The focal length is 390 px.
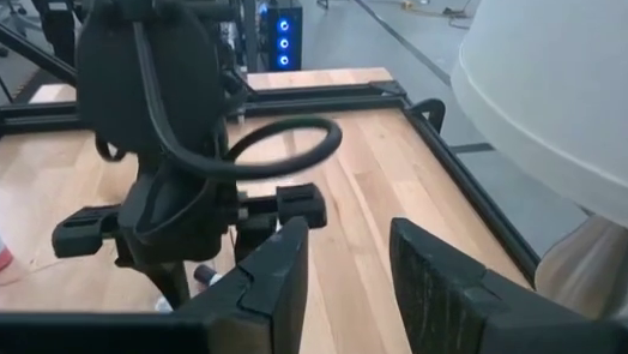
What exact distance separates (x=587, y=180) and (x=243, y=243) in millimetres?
206

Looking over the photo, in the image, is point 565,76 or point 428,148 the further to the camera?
point 428,148

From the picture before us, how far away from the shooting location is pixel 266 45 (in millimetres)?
2869

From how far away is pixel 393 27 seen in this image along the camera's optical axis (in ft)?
13.67

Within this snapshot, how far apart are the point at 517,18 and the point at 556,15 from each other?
21mm

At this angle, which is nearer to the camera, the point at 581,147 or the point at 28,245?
the point at 581,147

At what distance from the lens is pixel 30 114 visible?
675 millimetres

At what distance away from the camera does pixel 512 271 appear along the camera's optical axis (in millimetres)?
467

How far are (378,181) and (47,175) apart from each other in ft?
1.64

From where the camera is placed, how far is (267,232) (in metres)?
0.27

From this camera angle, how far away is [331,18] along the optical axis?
4332 mm

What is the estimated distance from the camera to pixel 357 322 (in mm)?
410

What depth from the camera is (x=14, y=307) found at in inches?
15.84

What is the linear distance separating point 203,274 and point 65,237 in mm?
191

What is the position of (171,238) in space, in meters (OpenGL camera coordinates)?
(-0.081, -0.035, -0.221)

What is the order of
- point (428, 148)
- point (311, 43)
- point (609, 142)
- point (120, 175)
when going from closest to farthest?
point (609, 142), point (120, 175), point (428, 148), point (311, 43)

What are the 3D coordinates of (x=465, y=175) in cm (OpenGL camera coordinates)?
(23.1, 0.2, -59.3)

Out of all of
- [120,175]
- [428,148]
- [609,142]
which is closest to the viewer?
[609,142]

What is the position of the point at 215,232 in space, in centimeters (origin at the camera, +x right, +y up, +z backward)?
(-5.9, -3.3, -23.2)

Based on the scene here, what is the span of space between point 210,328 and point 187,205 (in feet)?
0.63

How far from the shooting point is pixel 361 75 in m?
0.90

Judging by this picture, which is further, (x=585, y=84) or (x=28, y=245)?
(x=28, y=245)

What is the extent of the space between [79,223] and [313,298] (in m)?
0.25
